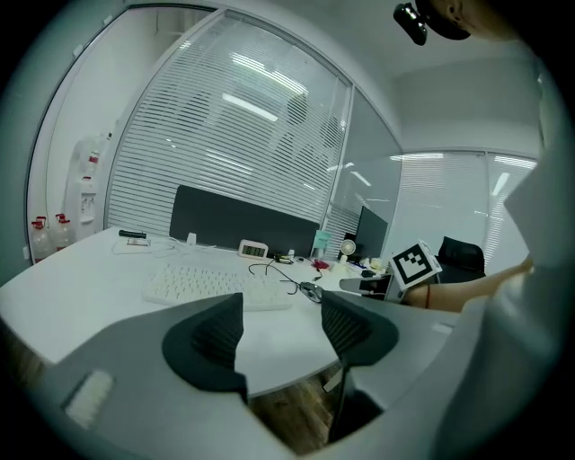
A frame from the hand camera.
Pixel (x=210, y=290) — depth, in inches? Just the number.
11.2
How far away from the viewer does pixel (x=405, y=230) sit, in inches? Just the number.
57.3
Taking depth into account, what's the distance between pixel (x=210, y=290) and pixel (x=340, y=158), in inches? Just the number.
42.1
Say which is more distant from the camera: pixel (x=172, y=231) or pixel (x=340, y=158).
pixel (x=340, y=158)
